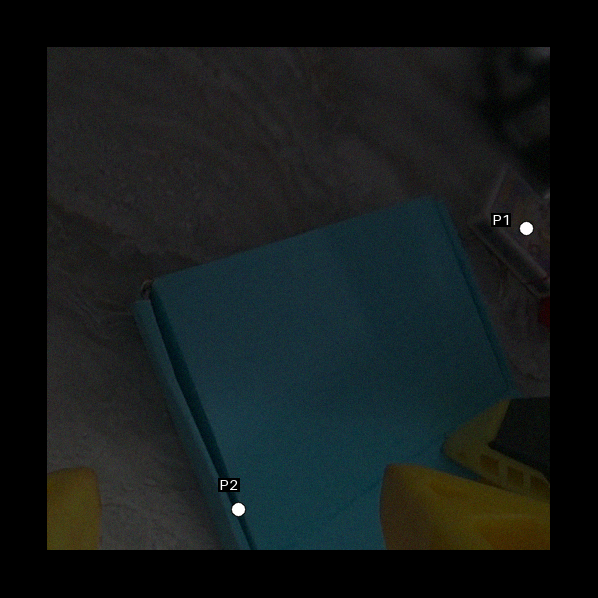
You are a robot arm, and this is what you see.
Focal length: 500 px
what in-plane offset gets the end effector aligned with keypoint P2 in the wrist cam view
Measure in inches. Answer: 0.0 in right; 3.9 in down
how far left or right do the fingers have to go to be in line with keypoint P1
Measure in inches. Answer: 8.3 in right
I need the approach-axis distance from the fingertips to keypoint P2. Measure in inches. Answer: 3.4 in
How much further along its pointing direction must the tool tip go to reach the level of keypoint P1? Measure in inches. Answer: 11.3 in
